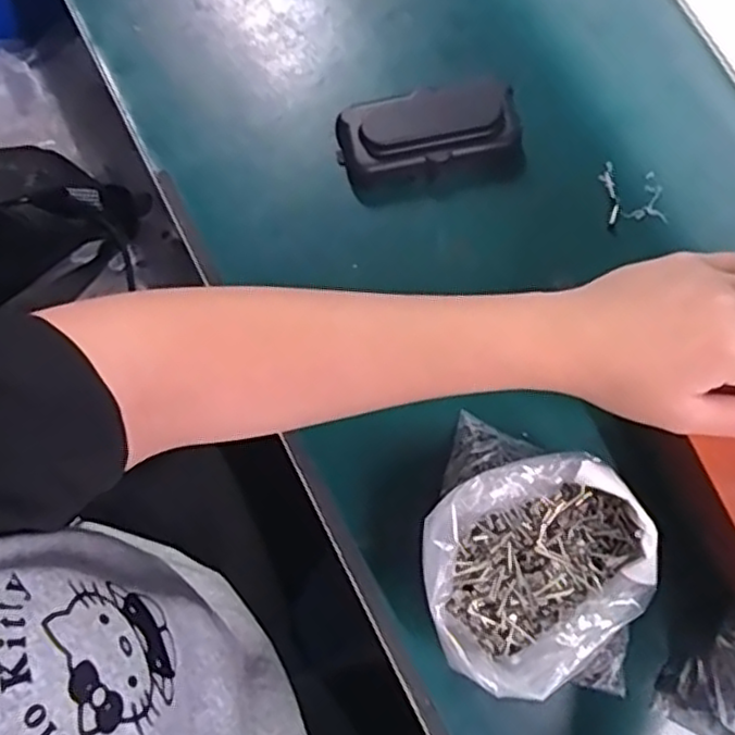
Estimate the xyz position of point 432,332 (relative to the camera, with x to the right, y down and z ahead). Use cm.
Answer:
(3.0, -1.6, 34.0)

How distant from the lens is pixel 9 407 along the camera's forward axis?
0.275 meters

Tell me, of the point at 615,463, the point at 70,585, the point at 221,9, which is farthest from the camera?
the point at 221,9

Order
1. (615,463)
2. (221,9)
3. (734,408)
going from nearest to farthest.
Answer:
1. (734,408)
2. (615,463)
3. (221,9)

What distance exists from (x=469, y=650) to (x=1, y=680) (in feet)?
0.666

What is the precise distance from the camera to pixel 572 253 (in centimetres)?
43.9

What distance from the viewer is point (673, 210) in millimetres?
440

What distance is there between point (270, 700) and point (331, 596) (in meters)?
0.238

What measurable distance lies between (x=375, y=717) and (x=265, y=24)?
54.0 cm

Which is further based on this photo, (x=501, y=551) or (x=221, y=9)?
(x=221, y=9)

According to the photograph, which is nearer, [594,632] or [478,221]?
[594,632]

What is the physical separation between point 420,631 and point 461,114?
0.959 feet

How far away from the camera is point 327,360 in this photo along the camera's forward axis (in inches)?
13.38

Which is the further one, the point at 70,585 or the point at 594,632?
the point at 594,632

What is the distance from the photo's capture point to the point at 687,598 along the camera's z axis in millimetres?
386

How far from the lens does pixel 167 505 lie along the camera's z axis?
0.628 meters

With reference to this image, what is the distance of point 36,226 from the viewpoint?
585mm

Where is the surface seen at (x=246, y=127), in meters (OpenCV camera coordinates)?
(-0.076, -0.151, 0.465)

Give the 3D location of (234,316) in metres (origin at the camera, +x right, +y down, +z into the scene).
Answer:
(-0.060, -0.023, 0.335)

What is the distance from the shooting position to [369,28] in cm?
47.1

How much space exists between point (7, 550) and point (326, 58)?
0.343 m

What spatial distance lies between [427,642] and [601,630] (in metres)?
0.097

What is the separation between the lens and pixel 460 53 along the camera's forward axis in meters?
0.464
